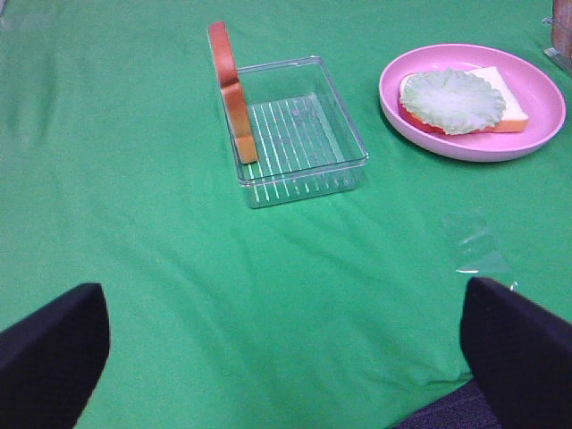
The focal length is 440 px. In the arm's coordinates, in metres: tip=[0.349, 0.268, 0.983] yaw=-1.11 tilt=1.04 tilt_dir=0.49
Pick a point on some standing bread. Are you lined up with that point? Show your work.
Standing bread: at (227, 90)
Going straight down, the gripper lands: below the picture
Error right in the picture ≈ -0.058 m
Error up in the picture ≈ 0.295 m
Picture right, in the arm's axes = (cos(yaw), sin(yaw)) = (cos(-1.11), sin(-1.11)) = (0.445, -0.896)
Picture up, in the arm's axes = (-sin(yaw), cos(yaw)) = (0.896, 0.445)
Move = error right × picture right + error up × picture up = -0.058 × (0.445, -0.896) + 0.295 × (0.896, 0.445) = (0.239, 0.183) m
Goal = tip + move = (0.349, 0.268) + (0.239, 0.183) = (0.588, 0.451) m
Distance to move = √(0.239² + 0.183²) = 0.301 m
Lined up (within 0.02 m)? 0.301 ≥ 0.02, so no
